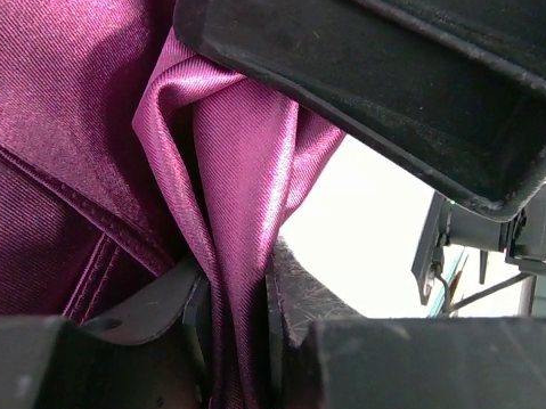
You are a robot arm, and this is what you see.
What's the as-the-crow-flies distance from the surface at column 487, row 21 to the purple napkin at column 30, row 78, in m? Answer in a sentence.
The distance is about 0.086 meters.
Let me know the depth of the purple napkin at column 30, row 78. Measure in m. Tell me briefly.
Depth: 0.087 meters.
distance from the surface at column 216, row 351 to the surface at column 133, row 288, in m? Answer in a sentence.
My estimate is 0.031 meters.
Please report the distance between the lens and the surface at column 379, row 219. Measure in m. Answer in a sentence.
I'd estimate 0.311 meters.
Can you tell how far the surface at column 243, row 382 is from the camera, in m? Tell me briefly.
Roughly 0.100 meters from the viewpoint.
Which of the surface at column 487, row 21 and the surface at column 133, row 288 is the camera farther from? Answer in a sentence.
The surface at column 133, row 288 is further away.
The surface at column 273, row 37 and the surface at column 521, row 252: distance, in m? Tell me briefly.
approx 0.425 meters
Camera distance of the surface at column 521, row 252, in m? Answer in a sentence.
It's 0.430 meters away.
